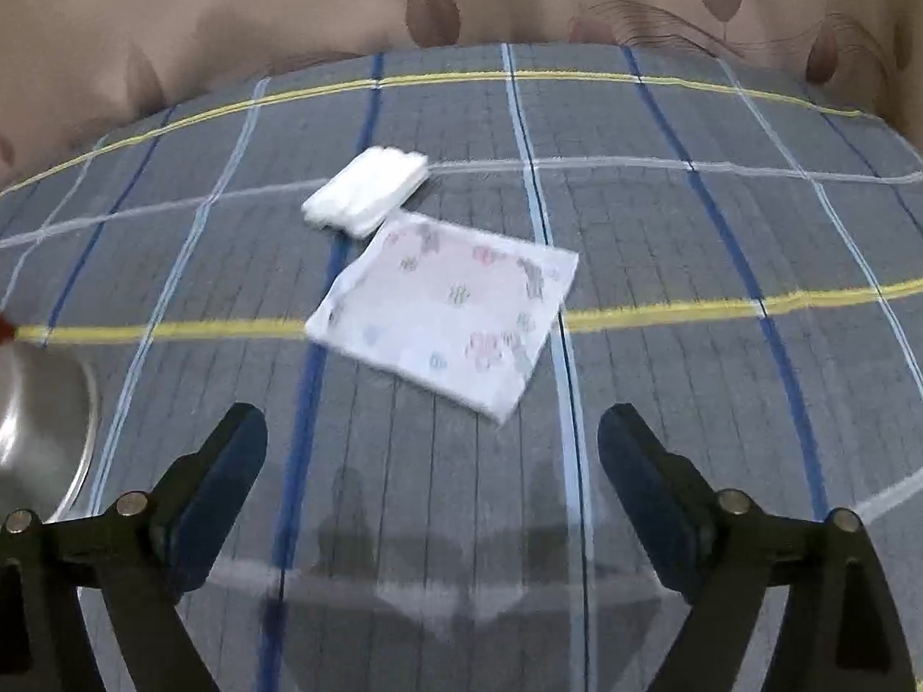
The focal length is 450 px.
| longest extent of the small white folded cloth @ [366, 191] | 63 mm |
| the folded flowery cloth @ [447, 318] distance to camera | 178 mm |
| the checked bed cover depth (from camera) | 212 mm |
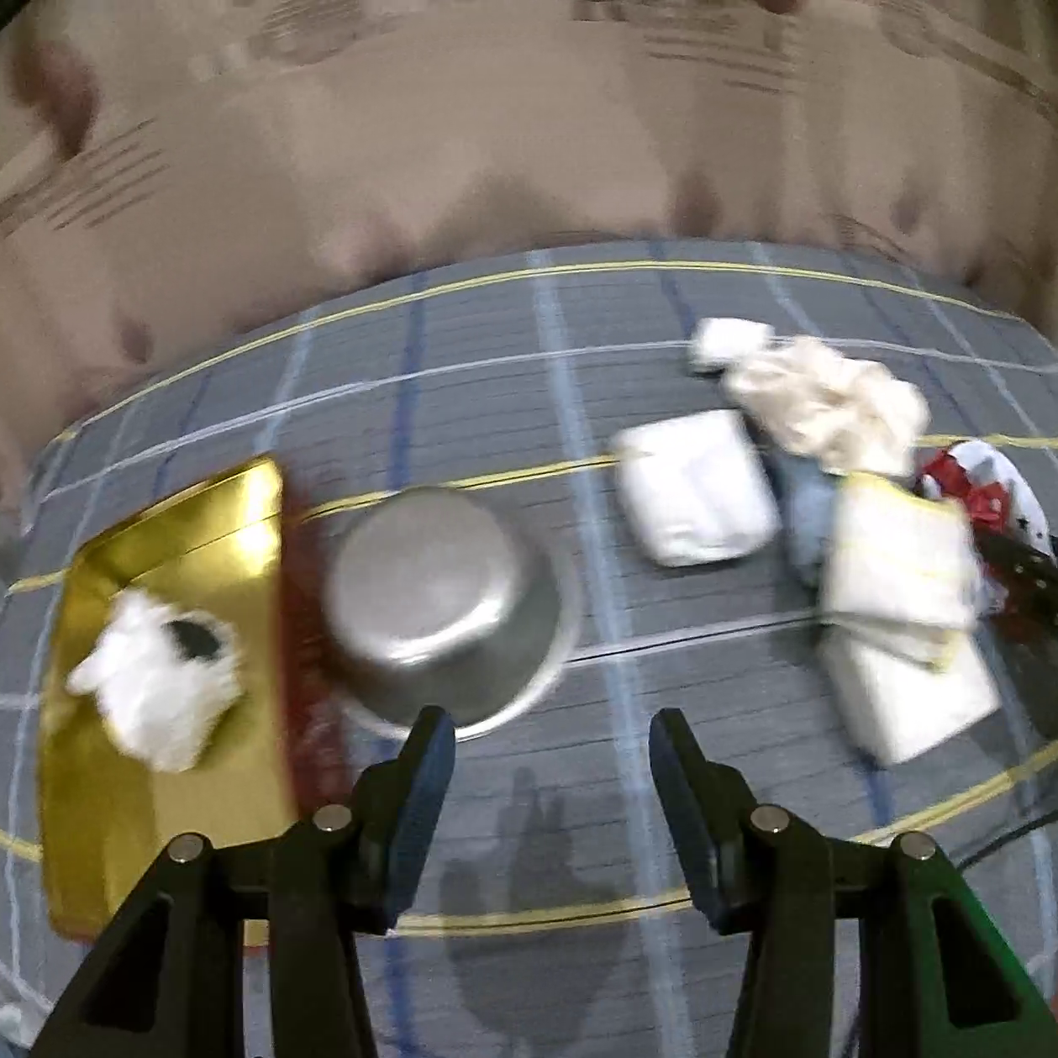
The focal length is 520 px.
| the grey checked tablecloth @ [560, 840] distance to camera | 184 mm |
| the gold tin depth (from camera) | 192 mm |
